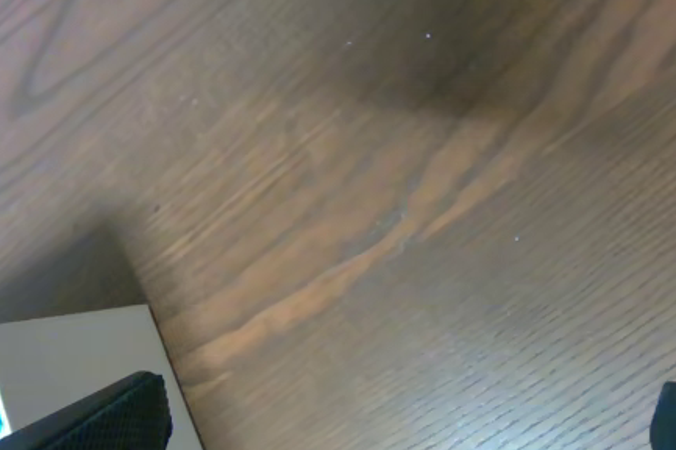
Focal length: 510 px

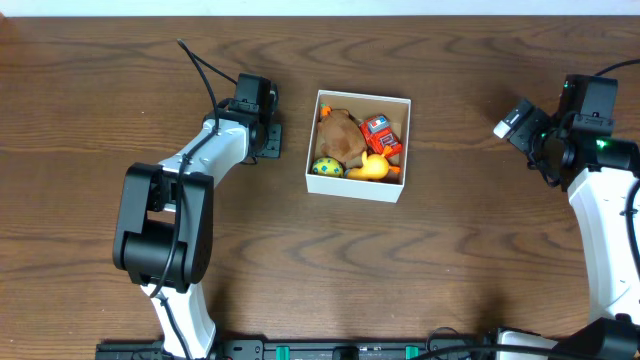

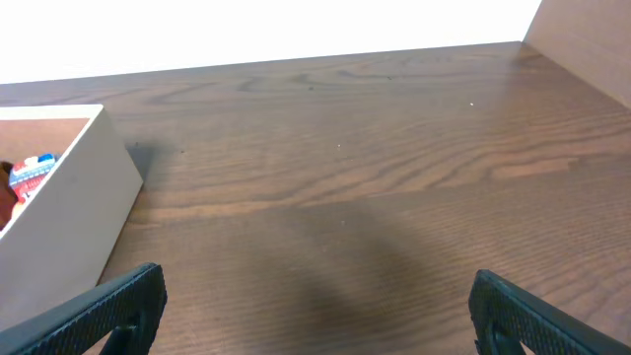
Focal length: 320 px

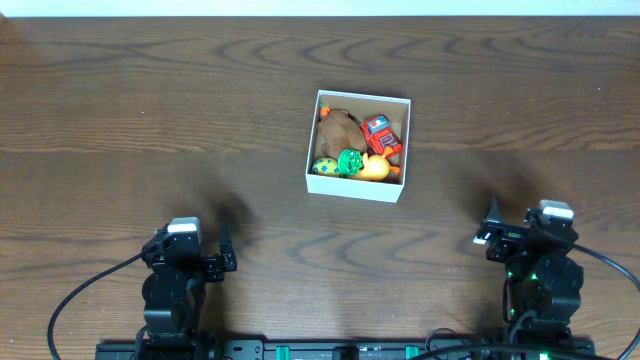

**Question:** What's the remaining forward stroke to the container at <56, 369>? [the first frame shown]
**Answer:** 11.9 cm

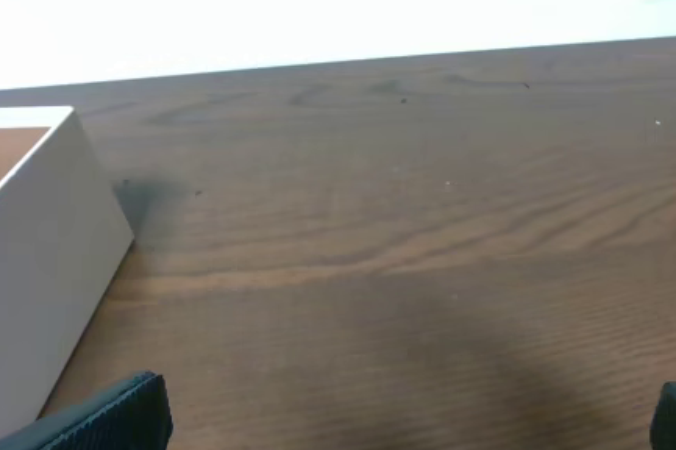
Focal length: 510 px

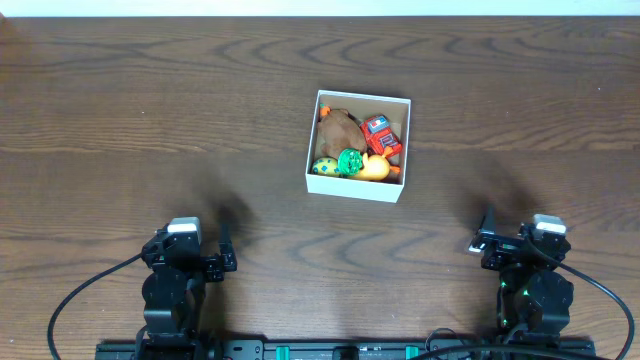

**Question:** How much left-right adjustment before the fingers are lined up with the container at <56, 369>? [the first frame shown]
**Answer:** Left: 16.7 cm

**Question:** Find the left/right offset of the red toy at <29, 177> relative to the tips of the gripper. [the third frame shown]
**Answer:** Left: 24.0 cm

